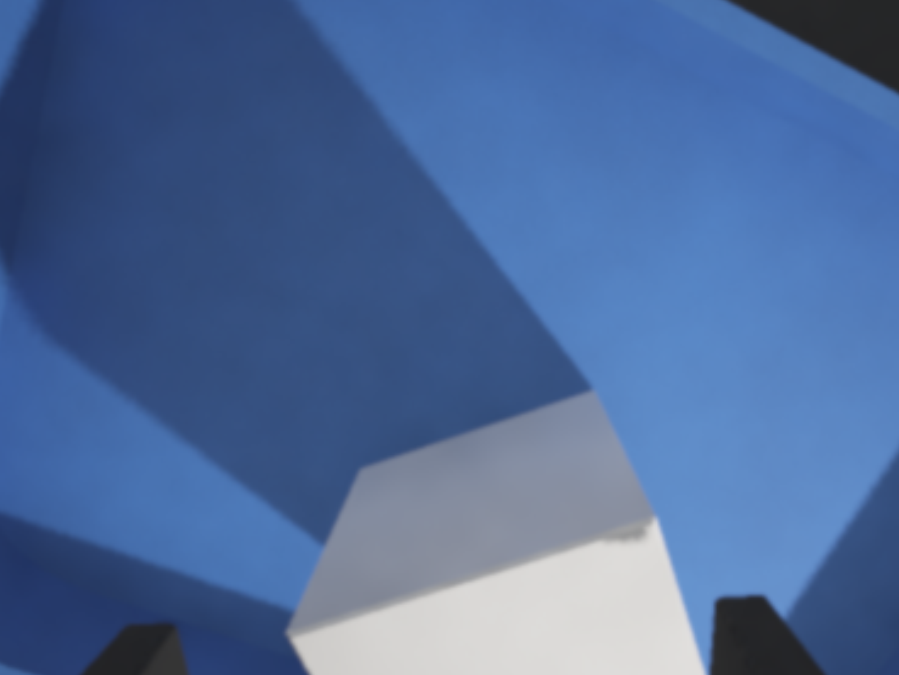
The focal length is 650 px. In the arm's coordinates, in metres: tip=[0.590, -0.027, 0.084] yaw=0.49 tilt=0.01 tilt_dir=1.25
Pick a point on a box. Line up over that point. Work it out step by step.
Box: pixel (507, 632)
Going straight down, the gripper lands at: (454, 610)
Error right in the image ≈ 0.009 m
Error up in the image ≈ -0.005 m
Image right, in the arm's axes = (cos(yaw), sin(yaw)) = (cos(0.49), sin(0.49)) = (0.882, 0.471)
Image up, in the arm's axes = (-sin(yaw), cos(yaw)) = (-0.471, 0.882)
Move = error right · image right + error up · image up = 0.009 · (0.882, 0.471) + (-0.005) · (-0.471, 0.882) = (0.010, 0.000) m
Target = tip + move = (0.590, -0.027) + (0.010, 0.000) = (0.600, -0.027) m
Distance to move = √(0.010² + 0.000²) = 0.010 m
Lined up to begin with (within 0.02 m)? 0.010 < 0.02, so yes
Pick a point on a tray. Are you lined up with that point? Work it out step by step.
Tray: pixel (451, 254)
Going straight down, the gripper lands at: (454, 610)
Error right in the image ≈ -0.001 m
Error up in the image ≈ 0.049 m
Image right, in the arm's axes = (cos(yaw), sin(yaw)) = (cos(0.49), sin(0.49)) = (0.882, 0.471)
Image up, in the arm's axes = (-sin(yaw), cos(yaw)) = (-0.471, 0.882)
Move = error right · image right + error up · image up = -0.001 · (0.882, 0.471) + 0.049 · (-0.471, 0.882) = (-0.024, 0.043) m
Target = tip + move = (0.590, -0.027) + (-0.024, 0.043) = (0.566, 0.016) m
Distance to move = √((-0.024)² + 0.043²) = 0.049 m
Lined up (within 0.02 m)? 0.049 ≥ 0.02, so no
